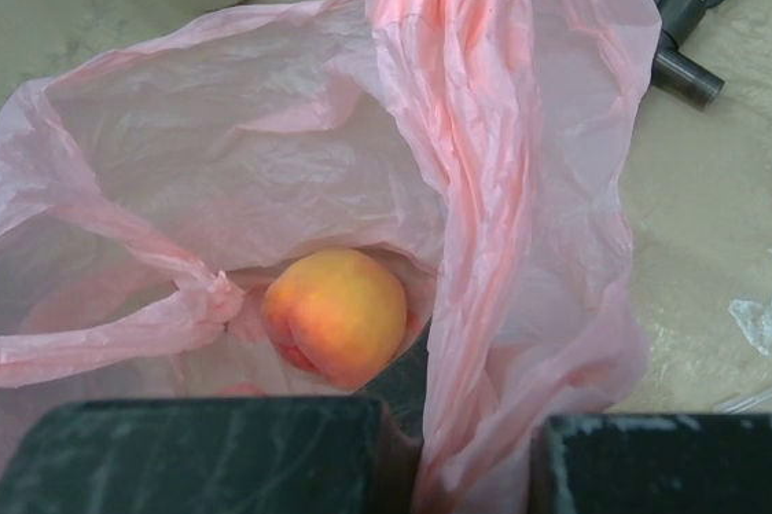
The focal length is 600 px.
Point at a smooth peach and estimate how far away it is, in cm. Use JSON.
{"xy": [338, 315], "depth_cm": 31.5}
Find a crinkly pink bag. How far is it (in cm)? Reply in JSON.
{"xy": [227, 138], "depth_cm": 30.2}
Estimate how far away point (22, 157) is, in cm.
24.1
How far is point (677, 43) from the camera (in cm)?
35.6
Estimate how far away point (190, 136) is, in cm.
29.7
